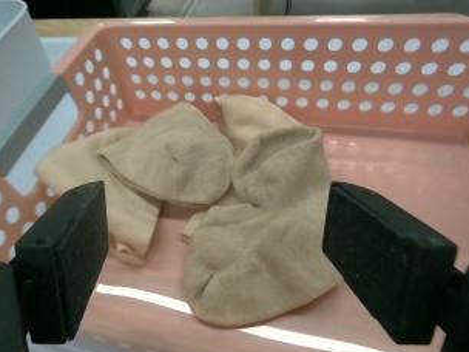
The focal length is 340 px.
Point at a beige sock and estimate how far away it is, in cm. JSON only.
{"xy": [258, 267], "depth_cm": 18.5}
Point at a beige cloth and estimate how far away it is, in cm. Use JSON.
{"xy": [170, 161], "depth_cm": 22.1}
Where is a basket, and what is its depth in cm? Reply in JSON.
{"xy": [401, 82], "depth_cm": 22.6}
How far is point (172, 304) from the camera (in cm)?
19.6
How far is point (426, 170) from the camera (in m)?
0.228
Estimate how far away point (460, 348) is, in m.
0.062
